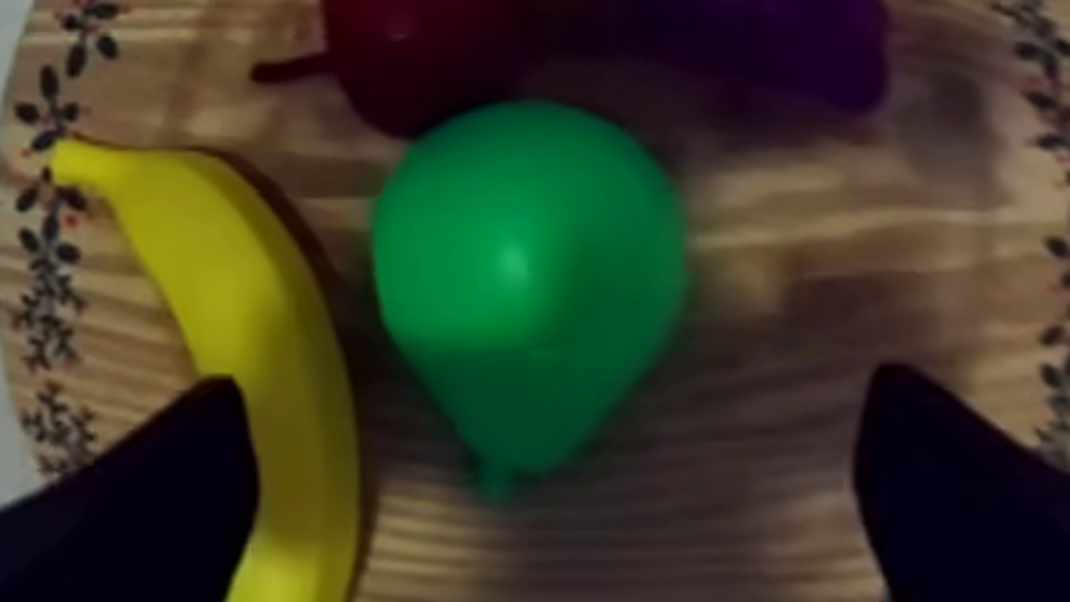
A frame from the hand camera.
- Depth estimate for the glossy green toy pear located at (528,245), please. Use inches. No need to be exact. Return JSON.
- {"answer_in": 7}
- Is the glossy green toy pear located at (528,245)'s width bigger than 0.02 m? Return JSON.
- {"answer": true}
